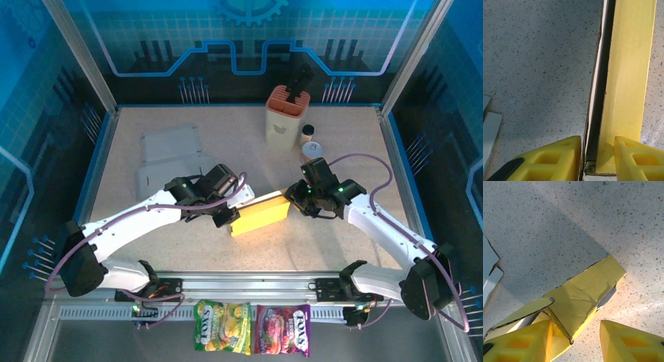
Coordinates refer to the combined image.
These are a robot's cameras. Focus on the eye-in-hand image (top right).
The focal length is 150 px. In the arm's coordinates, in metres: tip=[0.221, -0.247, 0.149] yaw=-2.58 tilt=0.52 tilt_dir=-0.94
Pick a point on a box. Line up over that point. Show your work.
Box: pixel (627, 75)
Where the gripper would land: (597, 144)
Offset right in the image ≈ 0.019 m
Offset up in the image ≈ 0.044 m
Image right, in the arm's axes = (cos(yaw), sin(yaw)) = (cos(-2.58), sin(-2.58)) = (-0.846, -0.533)
Image up, in the arm's axes = (-sin(yaw), cos(yaw)) = (0.533, -0.846)
Move = offset right × image right + offset up × image up = 0.019 × (-0.846, -0.533) + 0.044 × (0.533, -0.846) = (0.007, -0.047) m
Target = tip + move = (0.221, -0.247) + (0.007, -0.047) = (0.228, -0.294) m
Distance to move = √(0.007² + (-0.047)²) = 0.048 m
Lined up before the move (within 0.02 m)? 0.048 ≥ 0.02, so no
